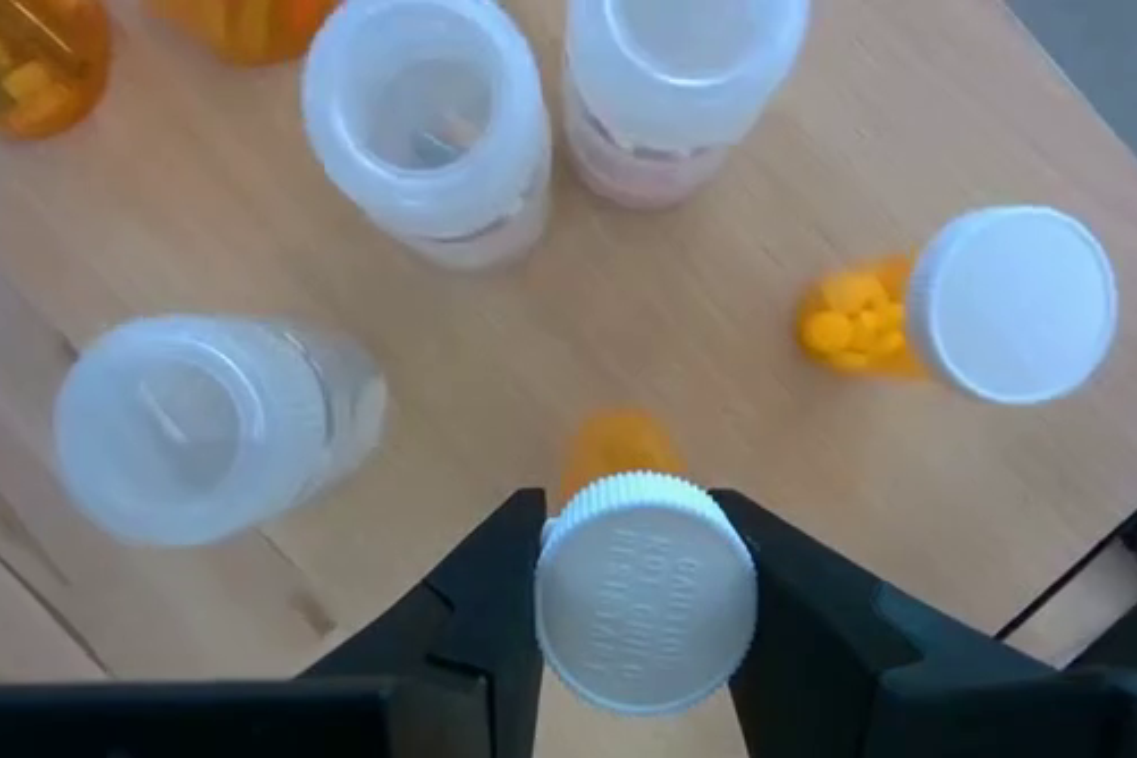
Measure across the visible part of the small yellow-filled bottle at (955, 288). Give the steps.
Real size ≈ 2.3 cm
Edge pixels: (955, 219), (955, 386)
Size in pixels = 386 − 219 = 167 px
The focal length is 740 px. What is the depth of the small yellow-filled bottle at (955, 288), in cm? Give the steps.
Depth = focal length × real size ÷ size in pixels = 740 × 2.3 ÷ 167 = 10.2 cm
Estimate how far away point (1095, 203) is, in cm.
16.5
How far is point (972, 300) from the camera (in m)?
0.096
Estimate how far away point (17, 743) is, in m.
0.034
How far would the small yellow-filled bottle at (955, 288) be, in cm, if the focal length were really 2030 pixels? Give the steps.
Depth = focal length × real size ÷ size in pixels = 2030 × 2.3 ÷ 167 = 28.0 cm
